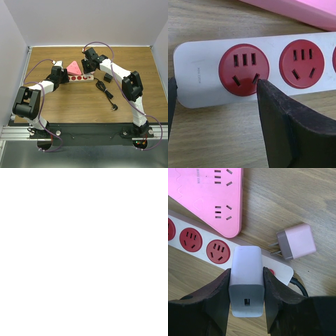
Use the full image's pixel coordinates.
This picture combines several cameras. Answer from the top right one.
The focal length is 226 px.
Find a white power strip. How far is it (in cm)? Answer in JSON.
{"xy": [194, 68], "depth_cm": 15.0}
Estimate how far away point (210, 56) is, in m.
0.152
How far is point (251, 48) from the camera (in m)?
0.156
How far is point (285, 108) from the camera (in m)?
0.093
